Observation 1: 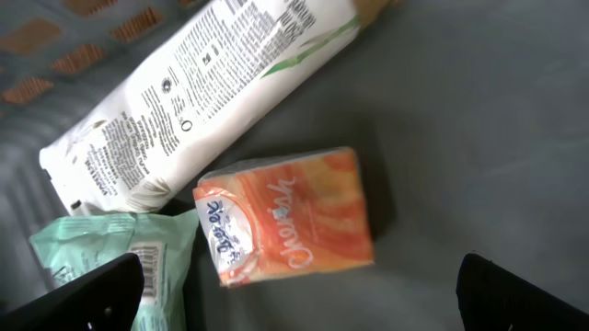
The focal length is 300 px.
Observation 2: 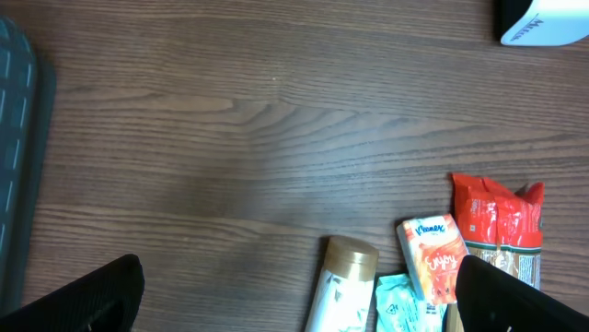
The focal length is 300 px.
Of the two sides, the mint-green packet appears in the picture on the right.
